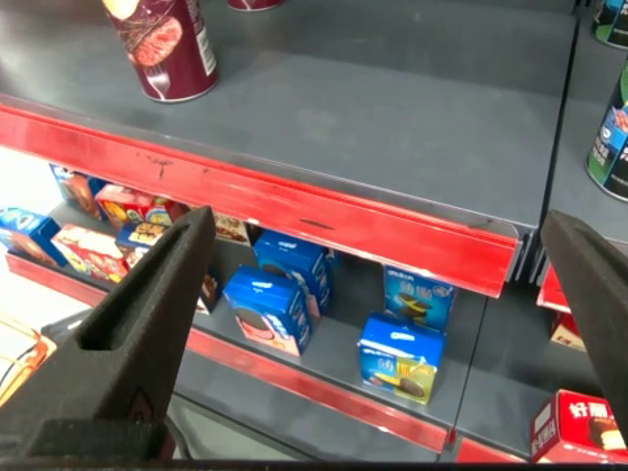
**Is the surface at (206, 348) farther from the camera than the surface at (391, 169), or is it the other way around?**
surface at (206, 348)

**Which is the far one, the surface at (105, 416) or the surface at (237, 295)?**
surface at (237, 295)

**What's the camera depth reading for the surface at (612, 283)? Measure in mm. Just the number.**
87

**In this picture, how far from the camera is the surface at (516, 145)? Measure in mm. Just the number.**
277

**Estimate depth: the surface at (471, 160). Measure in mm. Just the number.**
275

